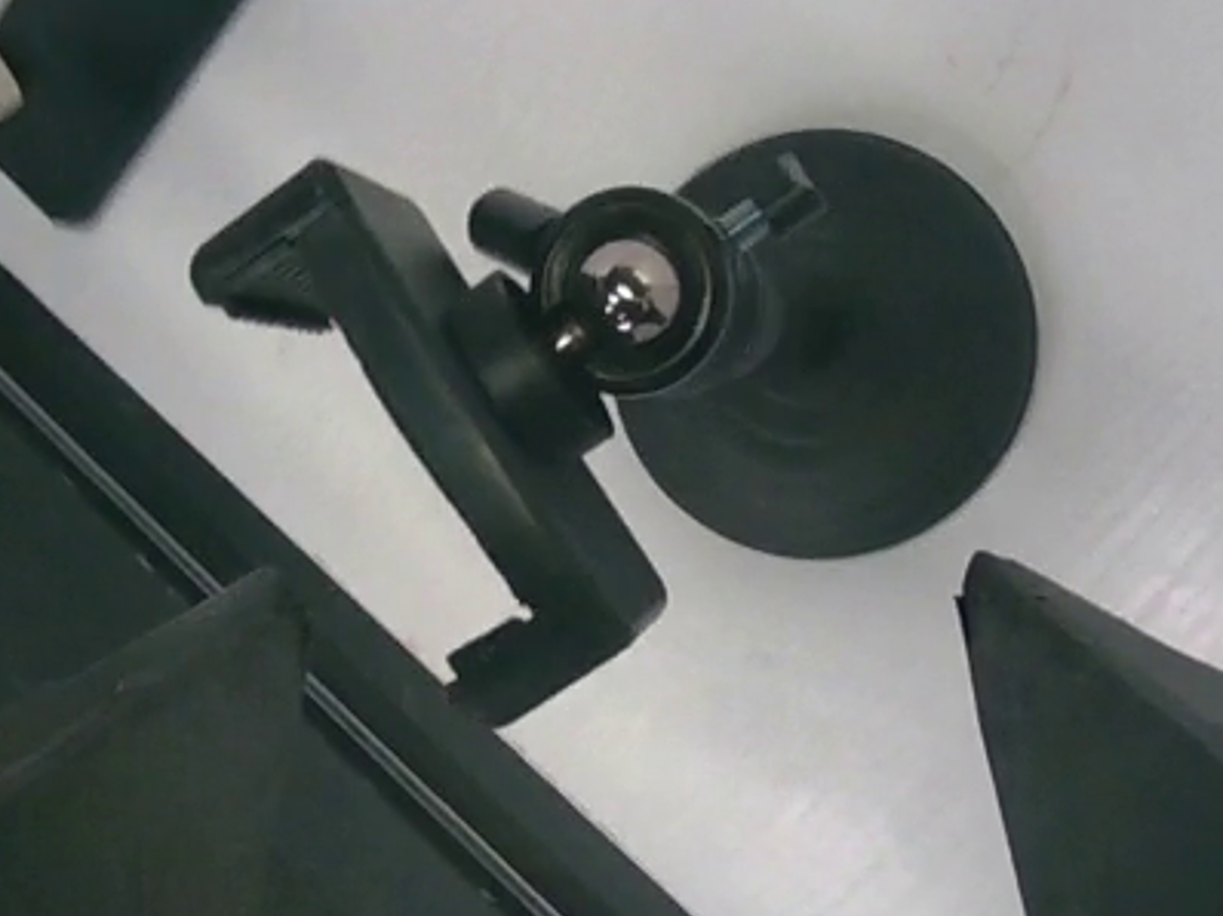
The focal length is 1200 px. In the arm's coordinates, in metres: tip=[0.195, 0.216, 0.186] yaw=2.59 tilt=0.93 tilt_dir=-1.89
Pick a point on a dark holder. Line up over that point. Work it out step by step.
Dark holder: at (809, 327)
Where the gripper would land: (634, 584)
Error right in the image ≈ -0.007 m, after correcting for the viewing angle (in raw pixels, the point is right of the landing spot)
Error up in the image ≈ 0.049 m
Image right, in the arm's axes = (cos(yaw), sin(yaw)) = (cos(2.59), sin(2.59)) = (-0.852, 0.524)
Image up, in the arm's axes = (-sin(yaw), cos(yaw)) = (-0.524, -0.852)
Move = error right × image right + error up × image up = -0.007 × (-0.852, 0.524) + 0.049 × (-0.524, -0.852) = (-0.020, -0.045) m
New position = tip + move = (0.195, 0.216) + (-0.020, -0.045) = (0.175, 0.171) m
Distance to move = √((-0.020)² + (-0.045)²) = 0.049 m
Lined up to begin with (within 0.02 m)? 0.049 ≥ 0.02, so no
